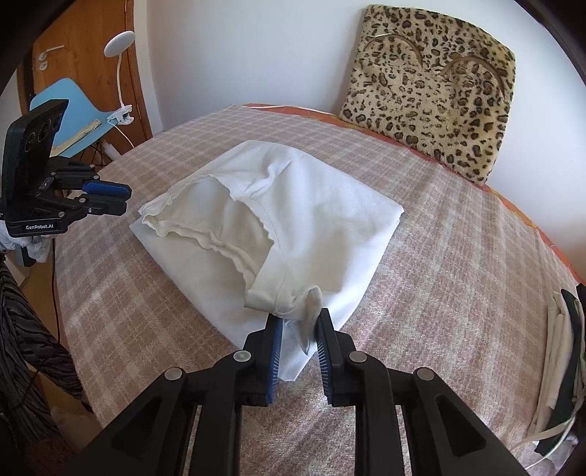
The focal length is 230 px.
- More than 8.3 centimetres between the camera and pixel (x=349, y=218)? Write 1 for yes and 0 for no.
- 1
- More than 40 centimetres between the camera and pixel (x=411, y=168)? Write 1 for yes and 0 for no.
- 0
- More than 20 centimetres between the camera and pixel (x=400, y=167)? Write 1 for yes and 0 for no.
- 1
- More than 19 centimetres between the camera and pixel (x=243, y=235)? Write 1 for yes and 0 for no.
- 0
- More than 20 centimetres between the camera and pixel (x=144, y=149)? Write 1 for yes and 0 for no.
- 1
